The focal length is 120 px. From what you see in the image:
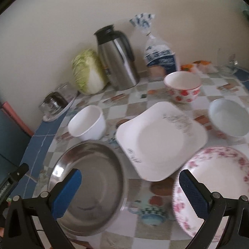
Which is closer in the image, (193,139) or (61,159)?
(193,139)

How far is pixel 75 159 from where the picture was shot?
0.30m

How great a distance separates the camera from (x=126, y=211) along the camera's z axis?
0.585 feet

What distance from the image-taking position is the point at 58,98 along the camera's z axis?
517 mm

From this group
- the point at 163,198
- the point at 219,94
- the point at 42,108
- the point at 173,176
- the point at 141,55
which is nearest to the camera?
the point at 163,198

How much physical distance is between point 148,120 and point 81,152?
200 millimetres

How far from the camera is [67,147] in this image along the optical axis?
1.189 ft

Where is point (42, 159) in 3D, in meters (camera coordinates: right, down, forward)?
(-0.334, 0.133, 0.373)

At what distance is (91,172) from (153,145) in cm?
16.3

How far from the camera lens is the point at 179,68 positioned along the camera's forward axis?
14.85 inches

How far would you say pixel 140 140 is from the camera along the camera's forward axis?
0.27 m

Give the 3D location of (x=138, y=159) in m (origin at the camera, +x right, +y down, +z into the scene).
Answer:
(0.028, 0.071, 0.232)

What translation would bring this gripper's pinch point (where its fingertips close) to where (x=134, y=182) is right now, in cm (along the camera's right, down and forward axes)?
(1.3, 6.8, 9.1)

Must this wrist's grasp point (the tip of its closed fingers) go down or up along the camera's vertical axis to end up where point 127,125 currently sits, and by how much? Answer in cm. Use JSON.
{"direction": "up", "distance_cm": 4.7}

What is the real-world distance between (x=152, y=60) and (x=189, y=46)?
24.5cm

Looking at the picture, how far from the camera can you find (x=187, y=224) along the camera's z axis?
0.374 ft

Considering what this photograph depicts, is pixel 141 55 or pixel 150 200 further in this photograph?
pixel 141 55

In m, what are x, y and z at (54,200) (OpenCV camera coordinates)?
(-0.047, 0.048, 0.055)

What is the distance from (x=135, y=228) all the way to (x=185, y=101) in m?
0.33

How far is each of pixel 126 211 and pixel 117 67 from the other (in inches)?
17.60

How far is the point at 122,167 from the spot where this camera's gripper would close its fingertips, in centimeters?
9.5

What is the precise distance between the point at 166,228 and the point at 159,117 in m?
0.25

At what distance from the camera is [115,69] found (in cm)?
41.6

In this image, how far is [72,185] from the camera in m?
0.08

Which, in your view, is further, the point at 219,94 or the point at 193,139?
the point at 219,94

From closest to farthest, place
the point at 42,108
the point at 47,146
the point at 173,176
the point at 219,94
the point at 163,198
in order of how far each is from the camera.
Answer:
the point at 163,198
the point at 173,176
the point at 219,94
the point at 47,146
the point at 42,108

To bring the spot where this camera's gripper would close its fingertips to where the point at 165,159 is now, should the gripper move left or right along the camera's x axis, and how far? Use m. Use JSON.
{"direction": "right", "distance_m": 0.076}
